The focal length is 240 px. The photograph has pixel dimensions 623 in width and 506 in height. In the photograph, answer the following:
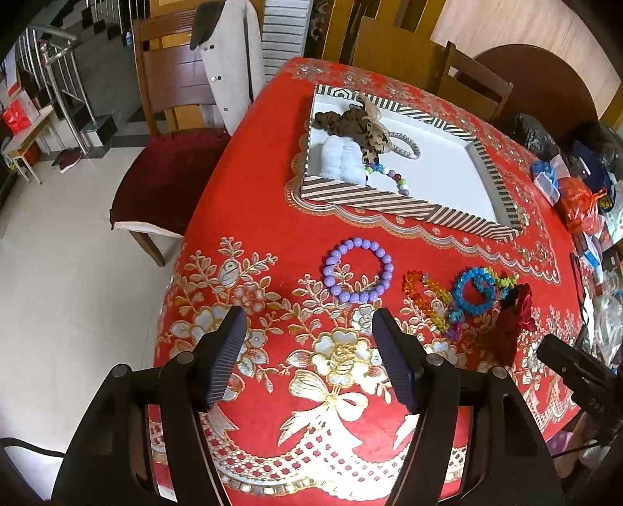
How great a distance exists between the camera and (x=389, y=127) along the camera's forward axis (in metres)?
0.343

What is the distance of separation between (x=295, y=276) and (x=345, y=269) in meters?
0.047

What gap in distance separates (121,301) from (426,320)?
3.777ft

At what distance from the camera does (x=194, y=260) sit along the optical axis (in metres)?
0.205

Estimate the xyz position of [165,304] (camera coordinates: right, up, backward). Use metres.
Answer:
(-0.133, -0.047, -0.191)

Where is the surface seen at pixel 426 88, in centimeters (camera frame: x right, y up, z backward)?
(51.6, 72.2, -76.8)

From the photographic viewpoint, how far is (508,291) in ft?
0.770

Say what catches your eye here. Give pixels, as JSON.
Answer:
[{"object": "purple bead bracelet", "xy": [358, 270]}]

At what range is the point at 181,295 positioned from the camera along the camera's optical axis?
0.189 metres

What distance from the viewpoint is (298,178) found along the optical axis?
0.867 feet

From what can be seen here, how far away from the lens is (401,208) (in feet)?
0.807

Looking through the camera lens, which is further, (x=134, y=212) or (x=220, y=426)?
(x=134, y=212)

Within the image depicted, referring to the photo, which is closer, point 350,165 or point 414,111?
point 350,165

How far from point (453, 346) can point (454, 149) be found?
1.168 ft

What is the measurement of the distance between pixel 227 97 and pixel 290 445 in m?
0.891

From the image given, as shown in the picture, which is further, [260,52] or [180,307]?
[260,52]

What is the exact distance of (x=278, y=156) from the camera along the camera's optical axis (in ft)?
0.910

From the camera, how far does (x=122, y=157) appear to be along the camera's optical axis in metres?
1.195
